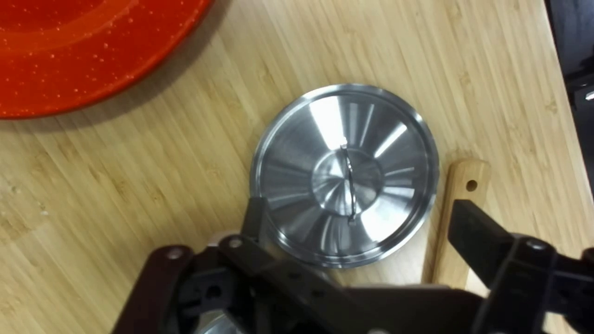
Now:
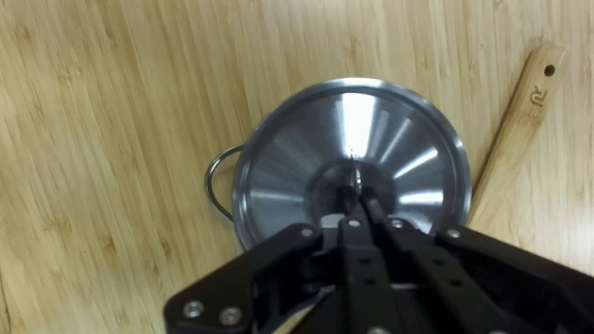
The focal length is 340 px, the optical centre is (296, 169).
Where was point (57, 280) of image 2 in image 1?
out of view
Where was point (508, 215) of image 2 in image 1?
hidden
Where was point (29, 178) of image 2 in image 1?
out of view
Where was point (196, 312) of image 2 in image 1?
on the gripper
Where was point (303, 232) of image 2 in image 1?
on the gripper
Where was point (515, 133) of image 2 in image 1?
[452, 250]
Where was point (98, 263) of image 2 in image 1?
out of view
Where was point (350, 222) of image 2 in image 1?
on the gripper
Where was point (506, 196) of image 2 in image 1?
hidden
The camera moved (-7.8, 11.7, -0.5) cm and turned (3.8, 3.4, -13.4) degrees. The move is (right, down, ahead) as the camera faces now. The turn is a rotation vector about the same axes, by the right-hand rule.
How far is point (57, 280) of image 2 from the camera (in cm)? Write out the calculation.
Same point in image 1: out of view, so can't triangulate
Estimated depth ≈ 24.6 cm
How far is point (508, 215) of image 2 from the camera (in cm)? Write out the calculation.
Same point in image 1: hidden, so can't triangulate
Estimated depth ≈ 26.0 cm
